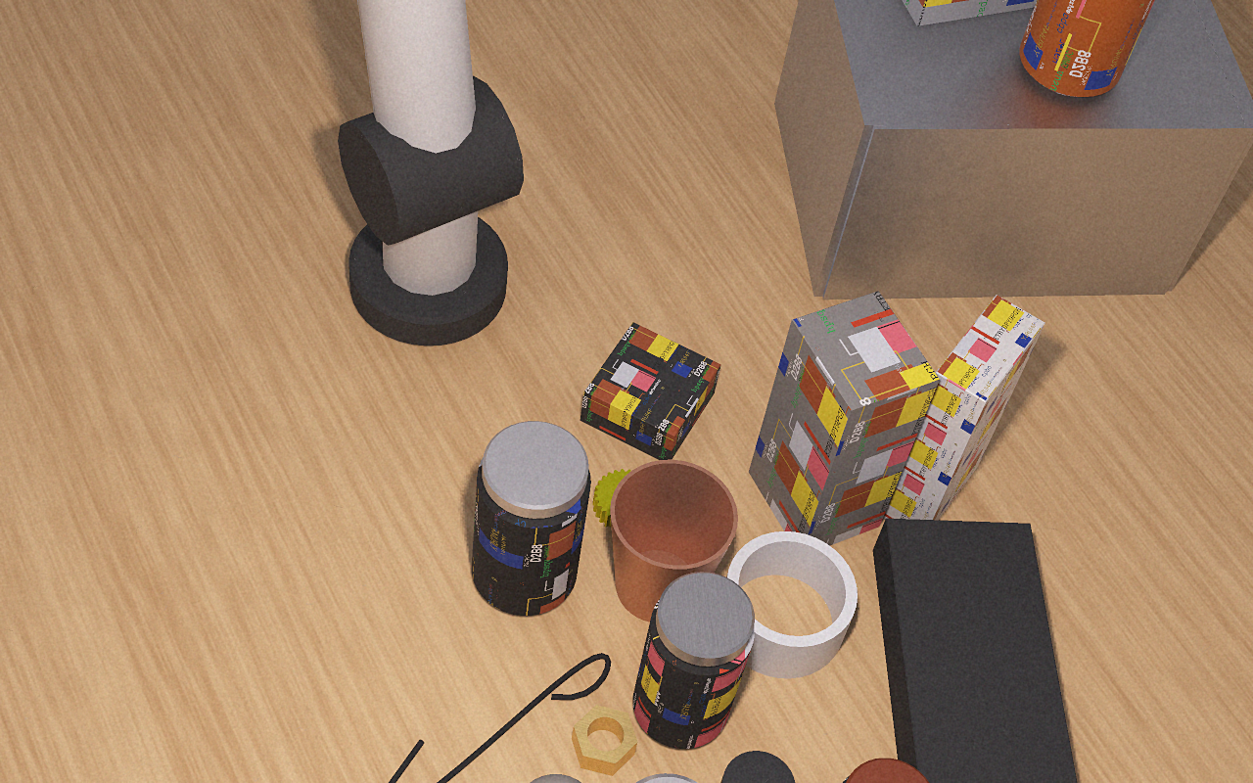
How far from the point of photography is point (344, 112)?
5.051 ft

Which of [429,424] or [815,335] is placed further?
[429,424]

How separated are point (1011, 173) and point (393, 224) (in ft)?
1.547

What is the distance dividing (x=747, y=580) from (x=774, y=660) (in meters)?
0.078

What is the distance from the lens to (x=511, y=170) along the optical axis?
1303 millimetres

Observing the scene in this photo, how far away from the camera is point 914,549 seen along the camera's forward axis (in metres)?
1.281

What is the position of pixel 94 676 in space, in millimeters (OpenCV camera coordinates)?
(-360, 193, 1210)

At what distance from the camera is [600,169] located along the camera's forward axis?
5.020 ft

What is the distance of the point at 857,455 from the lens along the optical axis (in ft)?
4.027

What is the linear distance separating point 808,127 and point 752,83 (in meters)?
0.150

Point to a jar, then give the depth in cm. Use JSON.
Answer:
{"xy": [530, 517], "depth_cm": 116.3}

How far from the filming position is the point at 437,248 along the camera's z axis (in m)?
1.343

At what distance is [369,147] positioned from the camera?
4.140 feet

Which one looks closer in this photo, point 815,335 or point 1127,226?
point 815,335

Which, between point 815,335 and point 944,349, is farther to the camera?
point 944,349

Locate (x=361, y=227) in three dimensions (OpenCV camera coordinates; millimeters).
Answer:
(-217, -135, 1466)

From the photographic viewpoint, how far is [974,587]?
1.267 metres

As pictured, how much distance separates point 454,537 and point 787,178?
1.518 ft
